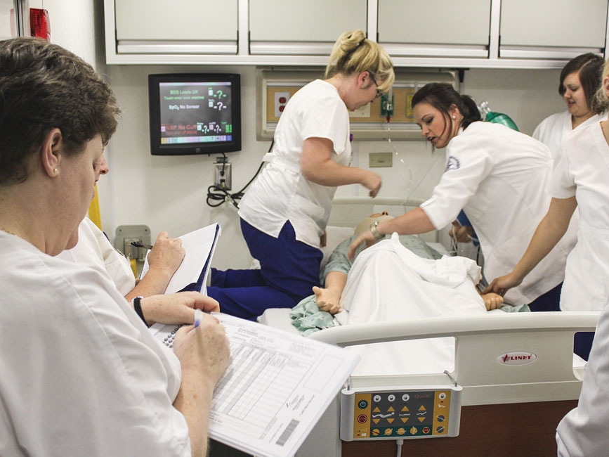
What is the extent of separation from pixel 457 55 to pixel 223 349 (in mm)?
2524

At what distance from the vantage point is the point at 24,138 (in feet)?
2.47

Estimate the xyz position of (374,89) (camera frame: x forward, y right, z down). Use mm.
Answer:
(2617, 305, -608)

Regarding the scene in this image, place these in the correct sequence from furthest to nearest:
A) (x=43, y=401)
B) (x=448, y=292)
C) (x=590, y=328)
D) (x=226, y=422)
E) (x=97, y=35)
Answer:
(x=97, y=35) > (x=448, y=292) > (x=590, y=328) > (x=226, y=422) > (x=43, y=401)

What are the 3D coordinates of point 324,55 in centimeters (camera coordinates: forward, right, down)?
(305, 10, -88)

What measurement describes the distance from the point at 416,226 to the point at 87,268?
5.92ft

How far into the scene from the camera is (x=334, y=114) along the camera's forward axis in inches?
96.0

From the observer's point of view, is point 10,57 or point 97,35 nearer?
point 10,57

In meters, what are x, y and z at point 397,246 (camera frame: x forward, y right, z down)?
(2.34, 0.36, 0.07)

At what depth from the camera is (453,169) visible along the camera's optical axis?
93.1 inches

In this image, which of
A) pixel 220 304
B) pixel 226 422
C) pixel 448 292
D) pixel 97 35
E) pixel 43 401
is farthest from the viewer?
pixel 97 35

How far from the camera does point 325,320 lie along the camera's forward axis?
7.13 feet

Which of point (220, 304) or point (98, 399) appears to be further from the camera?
point (220, 304)

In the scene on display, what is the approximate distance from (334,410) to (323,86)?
1.53m

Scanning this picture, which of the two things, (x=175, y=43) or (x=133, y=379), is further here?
(x=175, y=43)

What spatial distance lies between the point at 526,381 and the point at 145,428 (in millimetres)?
1045

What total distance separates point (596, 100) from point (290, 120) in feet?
4.89

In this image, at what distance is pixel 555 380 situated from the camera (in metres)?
1.49

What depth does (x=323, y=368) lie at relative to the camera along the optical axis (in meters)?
1.04

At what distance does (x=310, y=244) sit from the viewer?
2.60 meters

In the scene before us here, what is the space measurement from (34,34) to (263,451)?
59.5 inches

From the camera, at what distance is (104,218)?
3157 mm

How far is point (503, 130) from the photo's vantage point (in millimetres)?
2414
